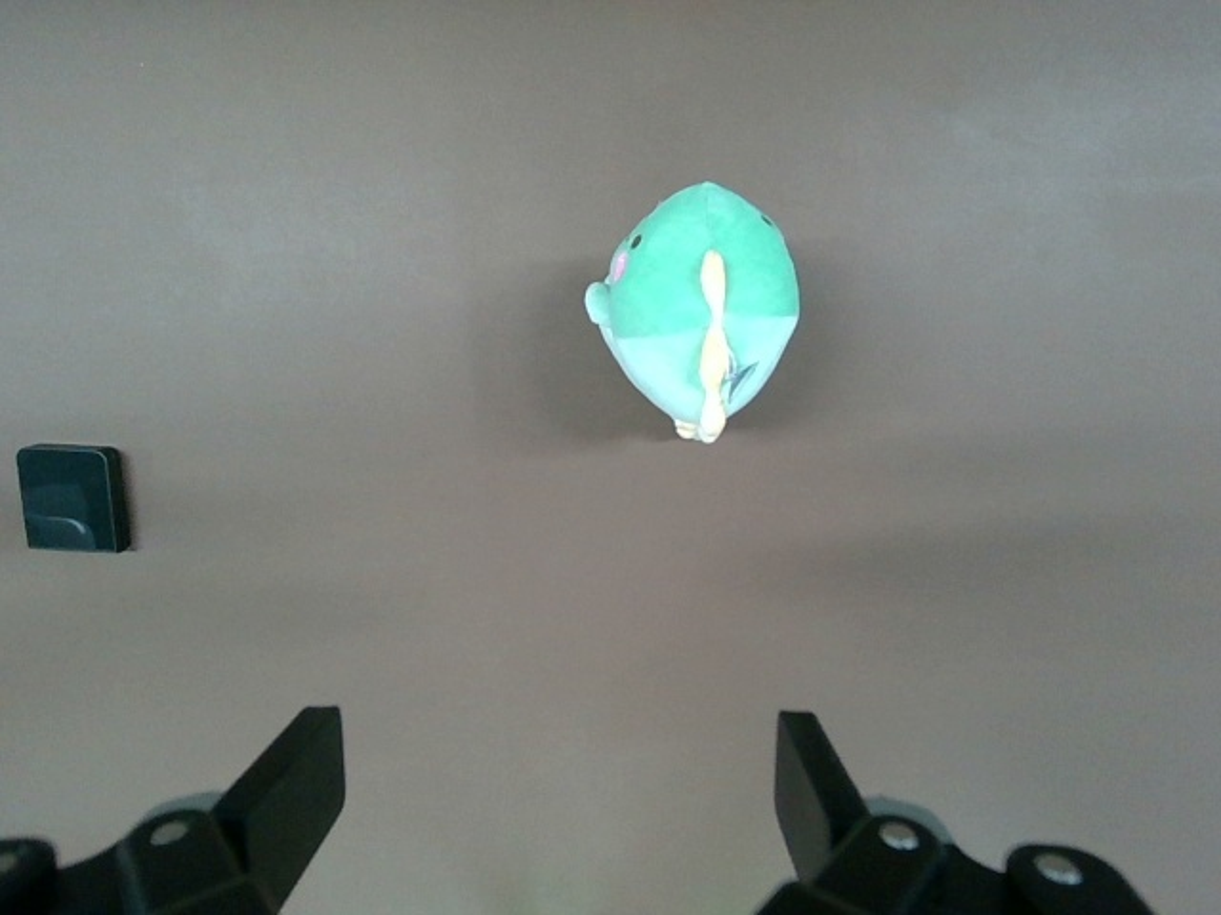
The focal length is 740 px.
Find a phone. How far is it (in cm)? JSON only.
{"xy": [73, 496], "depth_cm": 57.6}
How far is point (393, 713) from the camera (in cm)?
62.2
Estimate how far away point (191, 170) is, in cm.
53.5
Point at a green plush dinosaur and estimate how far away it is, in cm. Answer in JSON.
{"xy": [701, 305], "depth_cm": 36.6}
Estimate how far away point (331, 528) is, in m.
0.59
